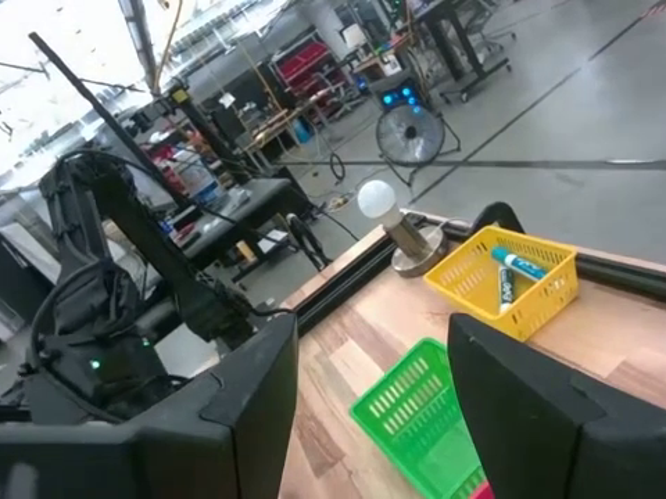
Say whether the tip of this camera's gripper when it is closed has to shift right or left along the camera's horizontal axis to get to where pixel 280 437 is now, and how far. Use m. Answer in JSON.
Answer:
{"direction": "left", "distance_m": 0.020}

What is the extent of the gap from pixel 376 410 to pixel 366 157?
4.04 metres

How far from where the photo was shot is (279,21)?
14.152 feet

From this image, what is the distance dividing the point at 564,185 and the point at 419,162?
1.43 metres

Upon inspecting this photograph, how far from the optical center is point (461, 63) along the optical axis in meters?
4.22

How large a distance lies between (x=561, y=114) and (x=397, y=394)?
3.18m

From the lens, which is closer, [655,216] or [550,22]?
[655,216]

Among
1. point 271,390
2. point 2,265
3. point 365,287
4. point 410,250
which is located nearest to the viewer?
point 271,390

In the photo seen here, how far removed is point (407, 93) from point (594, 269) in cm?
365.5

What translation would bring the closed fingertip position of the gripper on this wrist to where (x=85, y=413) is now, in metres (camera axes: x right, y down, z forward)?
(-0.207, 0.112, 0.243)

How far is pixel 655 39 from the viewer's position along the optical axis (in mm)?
3120

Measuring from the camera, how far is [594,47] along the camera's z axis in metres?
3.59

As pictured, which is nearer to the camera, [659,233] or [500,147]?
[659,233]

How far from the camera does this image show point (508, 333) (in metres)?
0.45

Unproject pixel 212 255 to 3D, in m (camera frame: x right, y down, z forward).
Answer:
(-0.315, 0.017, 1.178)

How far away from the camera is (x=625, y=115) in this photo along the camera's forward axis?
253.8cm

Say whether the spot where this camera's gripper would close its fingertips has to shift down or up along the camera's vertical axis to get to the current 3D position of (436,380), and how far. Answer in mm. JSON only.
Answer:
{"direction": "down", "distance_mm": 117}

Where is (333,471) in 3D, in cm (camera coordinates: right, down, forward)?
(0.1, 23.4, 46.8)

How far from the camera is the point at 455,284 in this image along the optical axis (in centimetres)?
57.8

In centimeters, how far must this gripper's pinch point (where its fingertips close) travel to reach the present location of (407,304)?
55.3

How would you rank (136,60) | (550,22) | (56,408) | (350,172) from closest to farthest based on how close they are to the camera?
(56,408) < (136,60) < (350,172) < (550,22)

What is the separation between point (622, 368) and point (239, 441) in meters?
0.42

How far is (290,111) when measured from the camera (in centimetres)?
455.7

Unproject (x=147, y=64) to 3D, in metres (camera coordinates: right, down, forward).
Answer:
(-1.483, -1.482, 3.572)

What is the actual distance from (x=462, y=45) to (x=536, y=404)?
4.50 meters

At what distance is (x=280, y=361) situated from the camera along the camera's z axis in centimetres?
8.2
